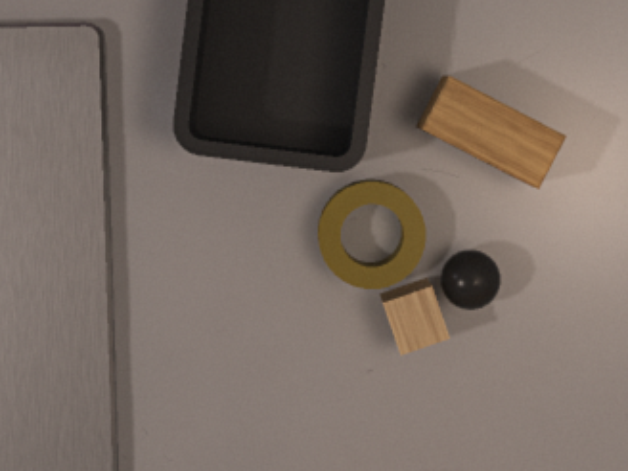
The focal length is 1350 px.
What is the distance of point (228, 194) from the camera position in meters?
0.696

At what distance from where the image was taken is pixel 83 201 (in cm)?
68.4

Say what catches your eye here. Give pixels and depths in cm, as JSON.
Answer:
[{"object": "ball", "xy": [470, 280], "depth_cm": 67.2}]

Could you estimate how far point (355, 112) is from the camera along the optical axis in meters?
0.649

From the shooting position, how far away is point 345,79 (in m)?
0.687

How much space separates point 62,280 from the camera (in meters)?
0.689

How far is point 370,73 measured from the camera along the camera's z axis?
0.645 metres

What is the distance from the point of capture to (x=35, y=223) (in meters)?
0.685
